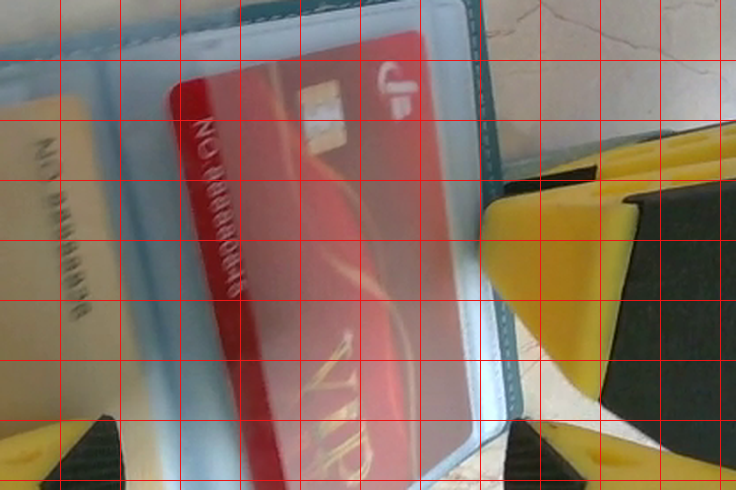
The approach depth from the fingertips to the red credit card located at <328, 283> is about 3 cm.
